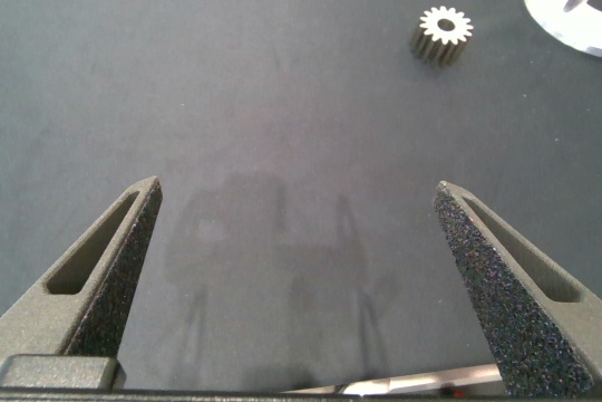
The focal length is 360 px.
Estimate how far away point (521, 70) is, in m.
0.31
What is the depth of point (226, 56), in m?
0.31
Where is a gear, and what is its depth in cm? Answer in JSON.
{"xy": [442, 32], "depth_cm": 28.8}
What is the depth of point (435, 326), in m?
0.23
